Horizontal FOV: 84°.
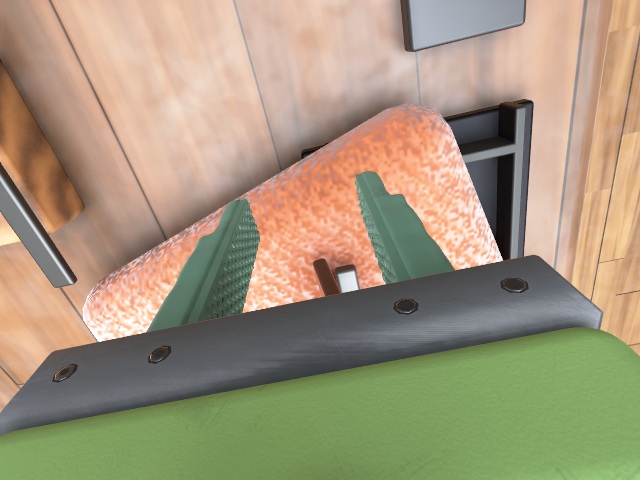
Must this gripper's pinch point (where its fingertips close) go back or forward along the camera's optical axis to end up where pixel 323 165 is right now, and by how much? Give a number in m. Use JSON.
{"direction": "forward", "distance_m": 0.057}

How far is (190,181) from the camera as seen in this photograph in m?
0.300

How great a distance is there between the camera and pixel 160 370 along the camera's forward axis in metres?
0.068

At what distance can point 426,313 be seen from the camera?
6.6cm

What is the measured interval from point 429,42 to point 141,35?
20.0cm

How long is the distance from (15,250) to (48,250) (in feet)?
0.340

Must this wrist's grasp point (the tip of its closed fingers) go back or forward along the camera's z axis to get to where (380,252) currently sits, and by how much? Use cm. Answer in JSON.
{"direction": "back", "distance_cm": 6.3}

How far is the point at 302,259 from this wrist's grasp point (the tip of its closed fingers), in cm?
8.0

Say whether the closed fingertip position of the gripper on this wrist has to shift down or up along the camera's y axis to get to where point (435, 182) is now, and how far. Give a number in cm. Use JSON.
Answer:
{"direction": "up", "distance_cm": 2.1}

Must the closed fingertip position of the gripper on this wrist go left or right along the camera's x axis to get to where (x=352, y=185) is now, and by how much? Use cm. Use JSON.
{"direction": "right", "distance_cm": 2.9}

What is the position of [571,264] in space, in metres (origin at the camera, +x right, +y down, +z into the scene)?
(0.254, 0.025, 0.357)

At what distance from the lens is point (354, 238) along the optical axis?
252 mm

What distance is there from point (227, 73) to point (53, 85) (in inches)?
5.07

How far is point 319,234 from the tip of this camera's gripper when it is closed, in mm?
66

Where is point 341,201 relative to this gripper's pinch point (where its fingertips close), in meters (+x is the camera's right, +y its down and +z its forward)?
(0.022, -0.009, 0.055)

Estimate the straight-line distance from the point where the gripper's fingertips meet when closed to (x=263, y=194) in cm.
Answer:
7.9

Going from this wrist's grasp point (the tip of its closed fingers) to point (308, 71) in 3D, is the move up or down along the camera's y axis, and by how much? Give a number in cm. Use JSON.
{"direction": "up", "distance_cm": 10.8}

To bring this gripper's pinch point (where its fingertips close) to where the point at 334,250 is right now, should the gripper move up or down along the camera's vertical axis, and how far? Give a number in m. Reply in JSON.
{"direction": "down", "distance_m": 0.025}

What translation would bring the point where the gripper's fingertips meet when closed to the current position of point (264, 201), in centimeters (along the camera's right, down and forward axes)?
(-3.2, -1.0, 6.7)

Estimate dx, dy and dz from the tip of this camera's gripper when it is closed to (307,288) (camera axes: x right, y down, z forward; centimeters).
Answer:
(-0.2, 5.4, 8.6)
